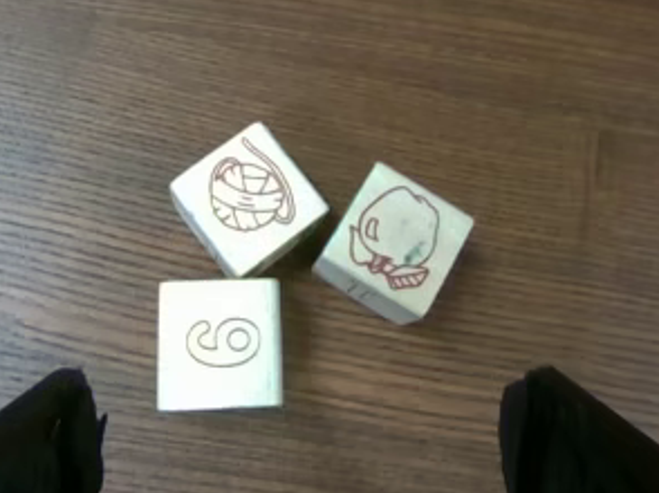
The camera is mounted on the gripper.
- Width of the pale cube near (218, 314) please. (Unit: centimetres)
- Close to 2.8 centimeters.
